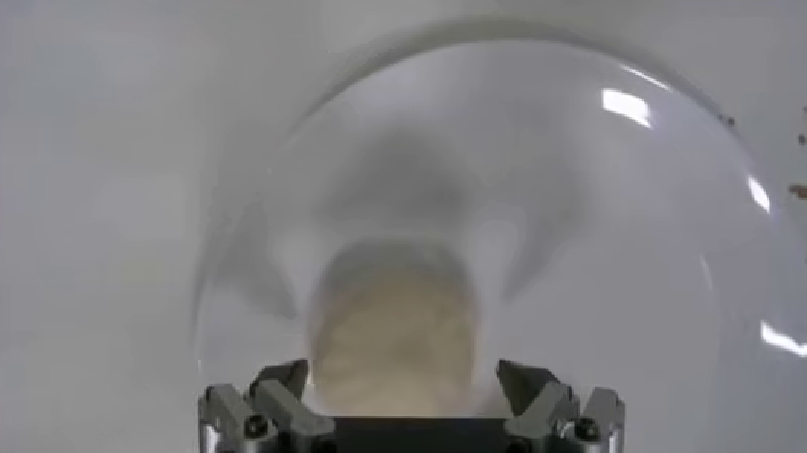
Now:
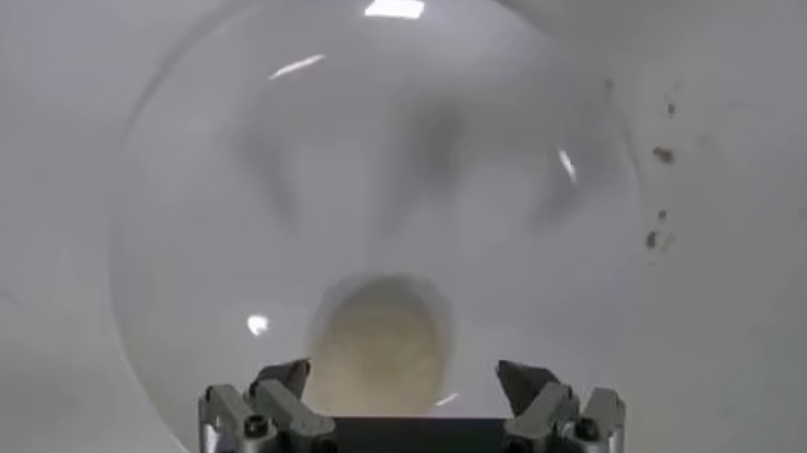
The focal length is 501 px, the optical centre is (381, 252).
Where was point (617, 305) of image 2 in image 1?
[789, 379]
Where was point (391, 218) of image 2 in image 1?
[511, 313]
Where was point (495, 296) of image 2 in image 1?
[639, 384]
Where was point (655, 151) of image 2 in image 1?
[791, 187]
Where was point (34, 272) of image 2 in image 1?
[111, 435]
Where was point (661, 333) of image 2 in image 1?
out of view
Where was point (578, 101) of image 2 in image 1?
[718, 154]
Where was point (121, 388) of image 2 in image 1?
out of view
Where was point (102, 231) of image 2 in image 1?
[184, 376]
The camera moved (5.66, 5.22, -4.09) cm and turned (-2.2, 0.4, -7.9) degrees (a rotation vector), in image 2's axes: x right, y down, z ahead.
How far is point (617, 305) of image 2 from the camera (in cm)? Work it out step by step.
Match in image 1: (789, 379)
Lens distortion: small
With the camera's turn undone = (789, 379) rotated by (2.2, -0.4, 7.9) degrees = (759, 412)
Shift in x = 759 - 617 = 142 px
Pixels from centre = 759 - 381 = 378 px
Depth = (focal length · move right - pixels from centre · move ahead) / shift = (501 · 5.66 - 378 · (-4.09)) / 142 = (2835.66 - (-1546.02)) / 142 = 4381.68 / 142 = 30.9 cm
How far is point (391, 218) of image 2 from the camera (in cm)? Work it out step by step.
Match in image 1: (511, 313)
Lens distortion: small
With the camera's turn undone = (511, 313) rotated by (2.2, -0.4, 7.9) degrees = (498, 310)
Shift in x = 498 - 391 = 107 px
Pixels from centre = 498 - 381 = 117 px
Depth = (focal length · move right - pixels from centre · move ahead) / shift = (501 · 5.66 - 117 · (-4.09)) / 107 = (2835.66 - (-478.53)) / 107 = 3314.19 / 107 = 31.0 cm
